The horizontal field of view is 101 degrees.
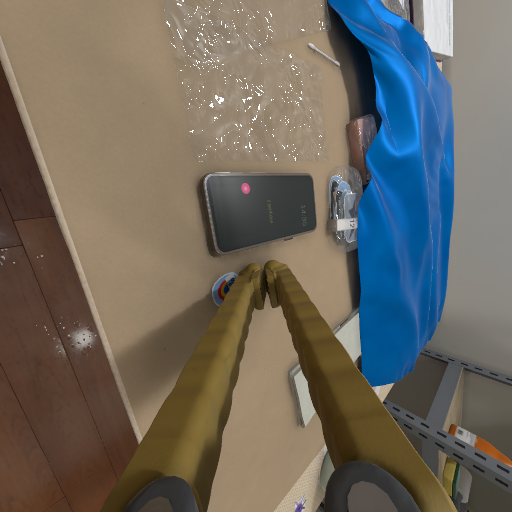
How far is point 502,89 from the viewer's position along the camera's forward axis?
23.53 inches

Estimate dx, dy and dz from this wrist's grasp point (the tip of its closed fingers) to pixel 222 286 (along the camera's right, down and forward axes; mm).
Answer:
(-44, 4, -18)

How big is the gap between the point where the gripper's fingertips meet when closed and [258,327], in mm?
62

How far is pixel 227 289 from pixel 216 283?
0.016m

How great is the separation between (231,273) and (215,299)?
0.102ft

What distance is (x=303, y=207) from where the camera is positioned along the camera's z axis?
0.272m

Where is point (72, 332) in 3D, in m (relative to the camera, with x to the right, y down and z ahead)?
(-0.640, 0.267, 0.730)

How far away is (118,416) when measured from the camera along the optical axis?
2.744ft

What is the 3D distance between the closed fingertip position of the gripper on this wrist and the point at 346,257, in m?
0.204

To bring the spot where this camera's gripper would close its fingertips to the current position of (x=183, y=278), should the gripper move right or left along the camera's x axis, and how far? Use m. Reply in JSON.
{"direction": "left", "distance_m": 0.076}

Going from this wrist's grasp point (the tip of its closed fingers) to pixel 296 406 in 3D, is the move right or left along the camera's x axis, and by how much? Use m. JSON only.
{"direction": "right", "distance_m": 0.049}

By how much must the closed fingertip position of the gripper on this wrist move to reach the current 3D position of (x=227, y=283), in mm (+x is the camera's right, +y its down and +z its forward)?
(-40, 1, -14)

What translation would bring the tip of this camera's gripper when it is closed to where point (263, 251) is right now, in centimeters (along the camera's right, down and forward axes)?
(-0.1, -3.3, 1.6)

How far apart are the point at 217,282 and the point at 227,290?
1.6 cm

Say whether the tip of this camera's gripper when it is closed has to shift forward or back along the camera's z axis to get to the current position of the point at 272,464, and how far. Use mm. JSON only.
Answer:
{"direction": "forward", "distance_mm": 52}

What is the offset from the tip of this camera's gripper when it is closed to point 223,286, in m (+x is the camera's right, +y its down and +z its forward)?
(-0.043, 0.004, -0.017)

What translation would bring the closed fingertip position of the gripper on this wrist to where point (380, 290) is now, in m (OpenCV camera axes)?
(0.212, 0.034, 0.142)

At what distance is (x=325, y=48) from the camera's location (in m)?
0.293

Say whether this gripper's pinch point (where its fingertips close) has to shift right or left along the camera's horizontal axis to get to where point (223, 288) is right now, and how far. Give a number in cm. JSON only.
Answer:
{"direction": "left", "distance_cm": 4.3}

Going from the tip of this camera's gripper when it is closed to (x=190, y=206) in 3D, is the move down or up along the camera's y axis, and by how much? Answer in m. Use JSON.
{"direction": "up", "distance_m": 0.072}
